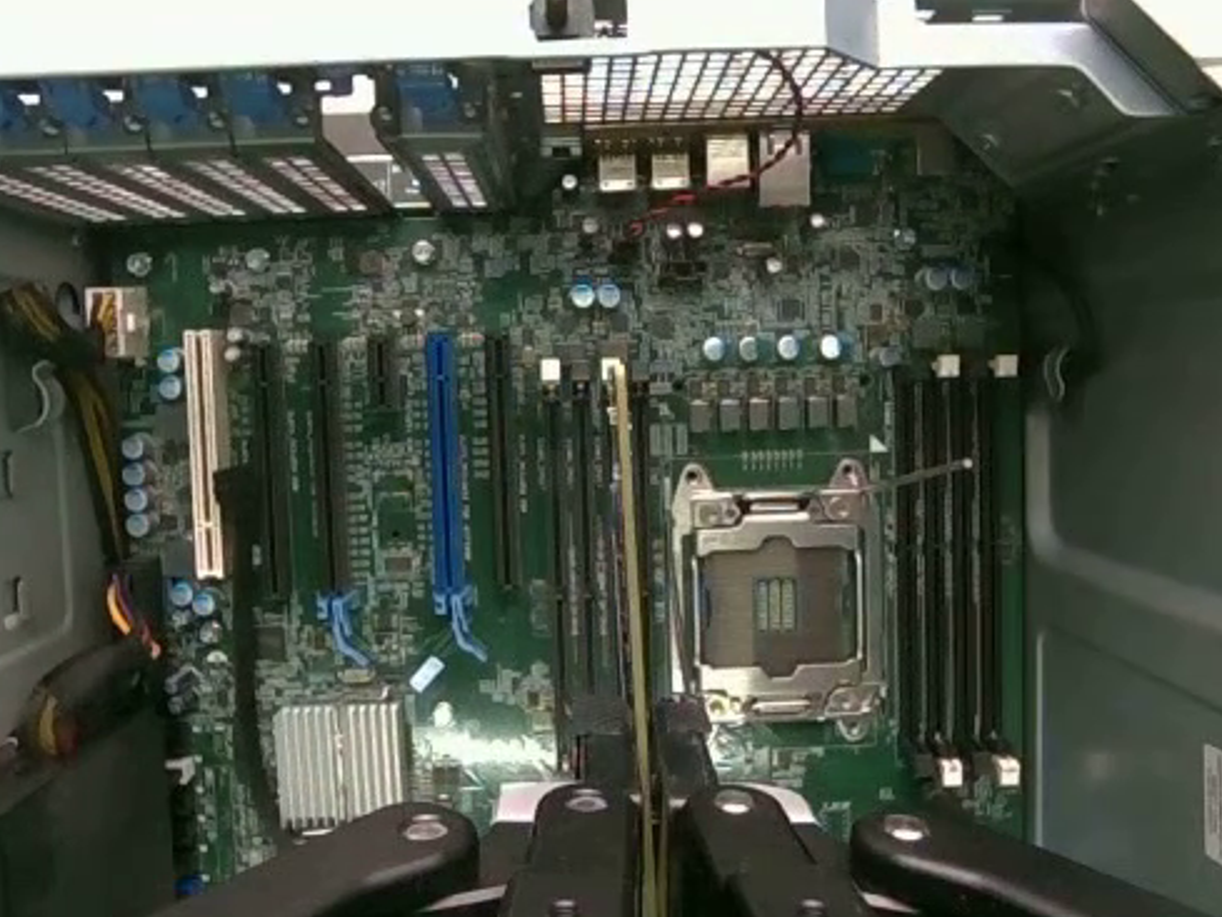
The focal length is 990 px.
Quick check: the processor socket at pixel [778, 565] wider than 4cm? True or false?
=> true
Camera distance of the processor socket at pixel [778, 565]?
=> 35.3cm
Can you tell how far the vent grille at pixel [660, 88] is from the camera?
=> 27.7cm
